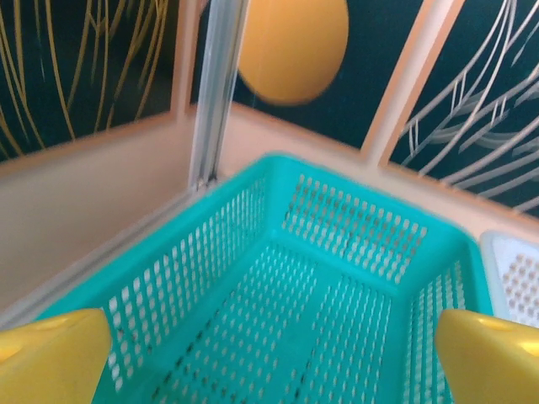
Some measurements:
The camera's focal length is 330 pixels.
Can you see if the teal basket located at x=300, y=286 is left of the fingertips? Nope.
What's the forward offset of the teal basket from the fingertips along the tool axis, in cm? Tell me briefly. 23.1cm forward.
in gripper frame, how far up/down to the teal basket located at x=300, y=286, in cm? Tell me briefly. It's 18.2cm down.
